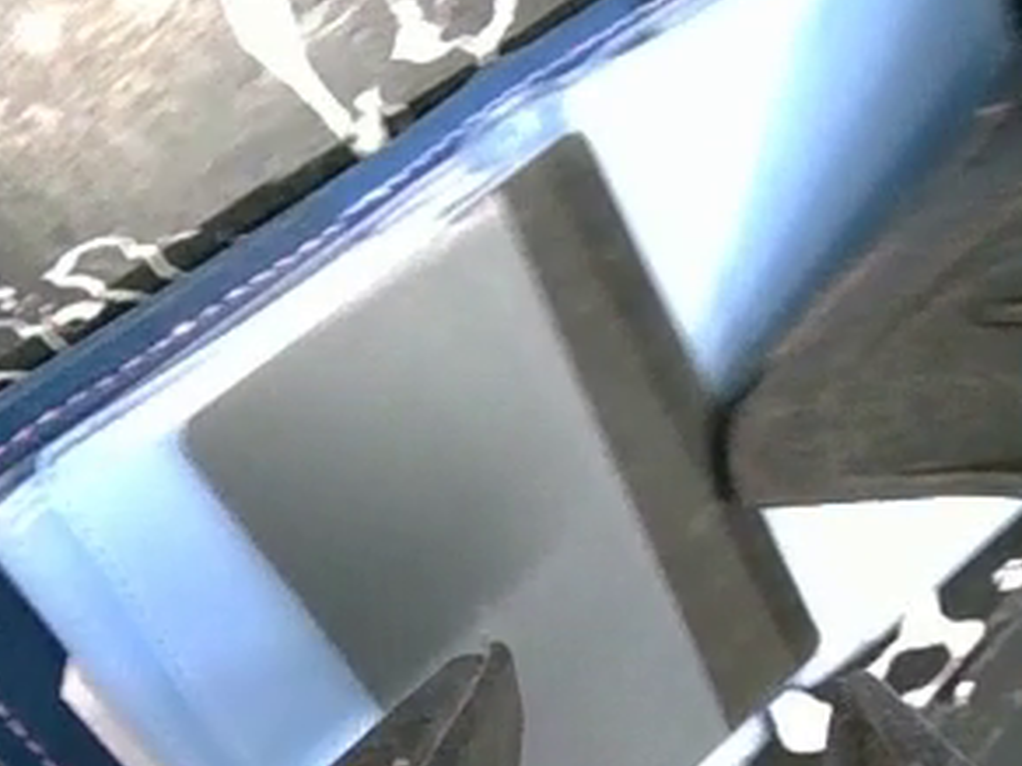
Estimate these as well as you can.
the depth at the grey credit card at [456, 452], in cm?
16.6 cm.
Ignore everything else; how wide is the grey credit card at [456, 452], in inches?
2.1 in.
